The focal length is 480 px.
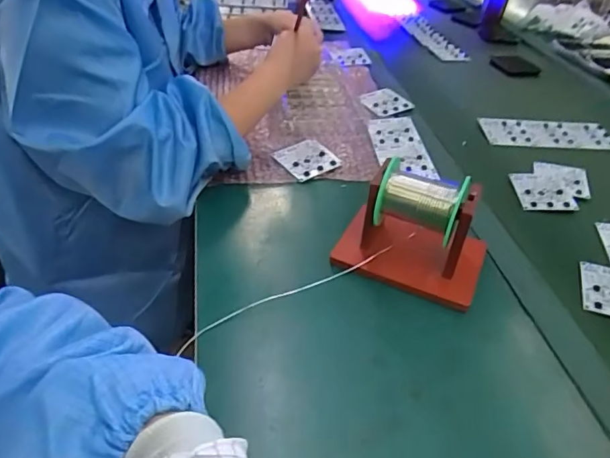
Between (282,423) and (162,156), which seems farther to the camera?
(162,156)

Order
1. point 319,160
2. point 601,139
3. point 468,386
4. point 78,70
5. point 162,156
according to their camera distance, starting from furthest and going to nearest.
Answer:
point 601,139 > point 319,160 > point 162,156 > point 78,70 > point 468,386

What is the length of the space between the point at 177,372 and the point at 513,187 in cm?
50.7

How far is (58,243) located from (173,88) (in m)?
0.268

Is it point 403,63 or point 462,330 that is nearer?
point 462,330

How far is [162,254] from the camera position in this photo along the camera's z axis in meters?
0.720

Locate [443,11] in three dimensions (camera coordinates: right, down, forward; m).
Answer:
(0.390, -0.609, 1.346)

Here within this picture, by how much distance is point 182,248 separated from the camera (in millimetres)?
718

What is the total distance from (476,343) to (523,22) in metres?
1.087

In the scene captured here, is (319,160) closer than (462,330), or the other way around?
(462,330)

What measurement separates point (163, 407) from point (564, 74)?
3.322 ft

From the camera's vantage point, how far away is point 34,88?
495 mm

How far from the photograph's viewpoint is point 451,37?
115.7 cm

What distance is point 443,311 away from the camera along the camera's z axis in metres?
0.440

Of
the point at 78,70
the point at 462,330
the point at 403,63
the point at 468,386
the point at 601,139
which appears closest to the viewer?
the point at 468,386

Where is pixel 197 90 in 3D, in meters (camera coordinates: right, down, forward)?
(-0.120, -0.155, 0.550)

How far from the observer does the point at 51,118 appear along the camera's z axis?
1.681 feet

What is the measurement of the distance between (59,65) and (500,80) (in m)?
0.833

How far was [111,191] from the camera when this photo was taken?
547 millimetres

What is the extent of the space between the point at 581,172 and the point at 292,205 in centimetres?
40.2

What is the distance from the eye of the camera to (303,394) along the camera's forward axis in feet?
1.222

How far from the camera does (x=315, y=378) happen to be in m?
0.382

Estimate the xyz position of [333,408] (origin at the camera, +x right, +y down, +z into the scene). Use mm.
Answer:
(21, 135, 364)
